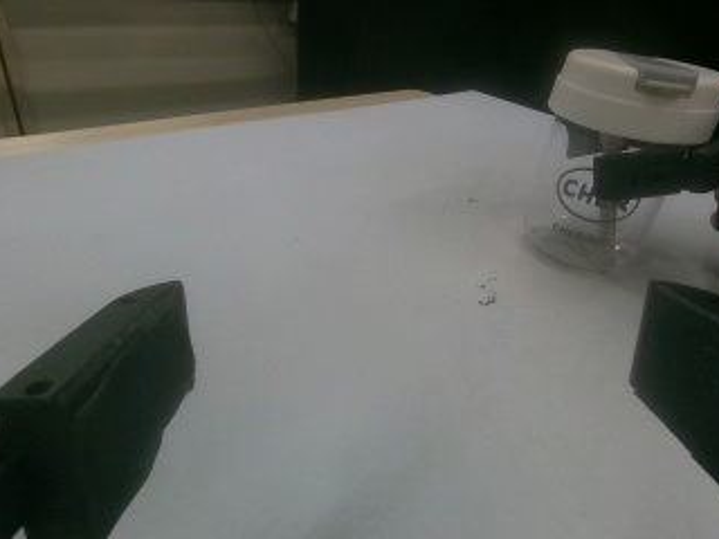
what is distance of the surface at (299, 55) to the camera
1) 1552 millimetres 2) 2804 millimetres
1)
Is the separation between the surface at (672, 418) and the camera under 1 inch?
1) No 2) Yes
1)
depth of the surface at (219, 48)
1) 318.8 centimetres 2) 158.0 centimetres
2)
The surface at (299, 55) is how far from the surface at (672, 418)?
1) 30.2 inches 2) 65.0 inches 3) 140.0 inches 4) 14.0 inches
2)
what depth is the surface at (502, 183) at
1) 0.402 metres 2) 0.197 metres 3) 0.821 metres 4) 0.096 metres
1)
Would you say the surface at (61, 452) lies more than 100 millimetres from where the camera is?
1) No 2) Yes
1)
